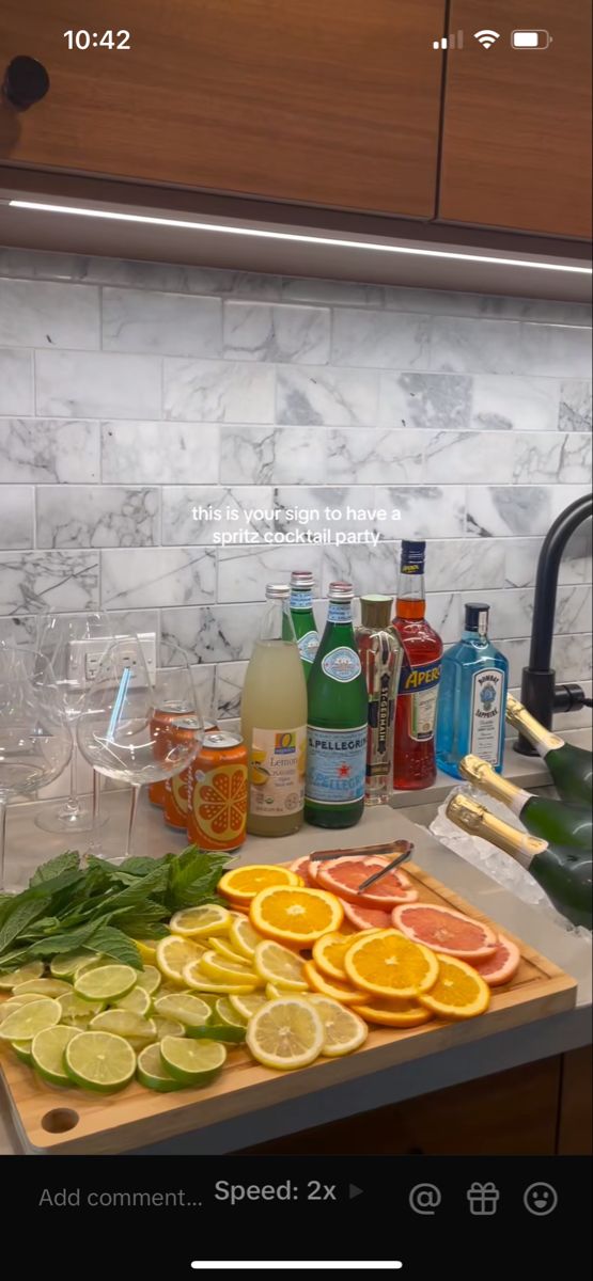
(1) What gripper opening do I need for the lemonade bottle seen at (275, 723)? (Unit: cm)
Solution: 7
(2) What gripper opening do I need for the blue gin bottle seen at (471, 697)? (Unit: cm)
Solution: 8
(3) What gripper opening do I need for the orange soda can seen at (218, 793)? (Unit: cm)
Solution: 6
